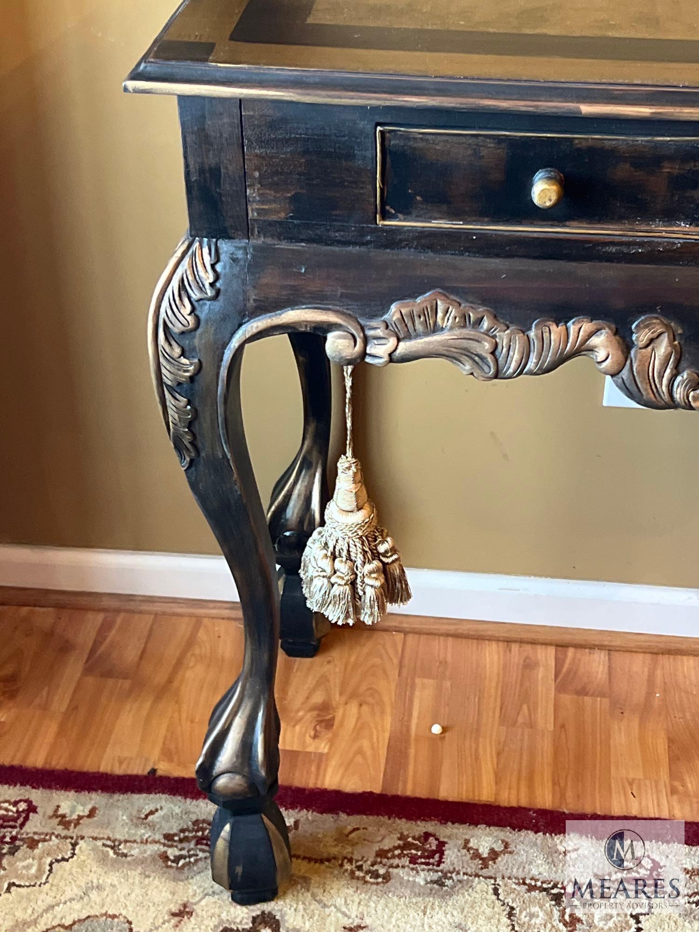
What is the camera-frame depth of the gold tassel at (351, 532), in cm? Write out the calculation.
Opposite edges: (344, 367), (405, 604)
Real span across the view: about 25.5 cm
Span in pixels = sqrt((405 - 344)^2 + (604 - 367)^2) = 245 px
Focal length: about 990 px
Distance from the camera = focal length * real span / span in pixels = 990 * 25.5 / 245 = 103.0 cm
